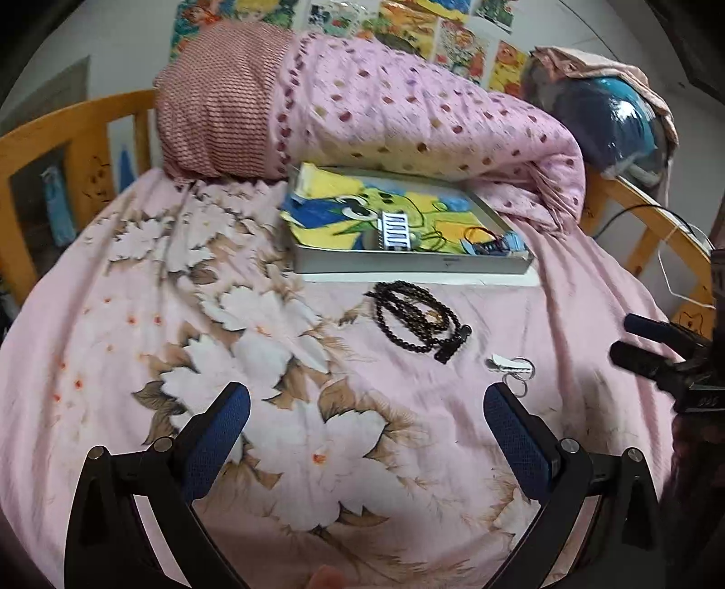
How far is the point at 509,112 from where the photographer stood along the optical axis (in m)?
0.375

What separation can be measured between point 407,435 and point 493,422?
0.093 m

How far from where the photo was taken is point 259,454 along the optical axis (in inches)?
5.91

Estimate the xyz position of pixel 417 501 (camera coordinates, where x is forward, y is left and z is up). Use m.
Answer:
(0.140, -0.033, -0.123)

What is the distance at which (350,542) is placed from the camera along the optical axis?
11.4cm

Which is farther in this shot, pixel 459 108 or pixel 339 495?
pixel 459 108

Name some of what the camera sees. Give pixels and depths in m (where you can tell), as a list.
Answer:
- black bead necklace (419,320)
- grey tray (408,263): 0.310 m
- rolled pink dotted quilt (408,118): 0.372 m
- silver bracelet (521,365)

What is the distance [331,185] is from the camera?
44.1cm

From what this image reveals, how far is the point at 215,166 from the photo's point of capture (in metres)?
0.400

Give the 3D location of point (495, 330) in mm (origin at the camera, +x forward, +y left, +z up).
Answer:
(274, -142, -26)

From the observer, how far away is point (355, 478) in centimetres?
14.8

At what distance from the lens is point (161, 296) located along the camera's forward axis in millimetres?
208

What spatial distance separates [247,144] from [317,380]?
39.7 cm

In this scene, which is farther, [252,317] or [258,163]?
[258,163]

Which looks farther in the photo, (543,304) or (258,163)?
(258,163)

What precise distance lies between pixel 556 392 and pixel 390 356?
17.7 centimetres

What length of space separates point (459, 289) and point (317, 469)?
24.9 centimetres

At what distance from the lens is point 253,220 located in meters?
0.348
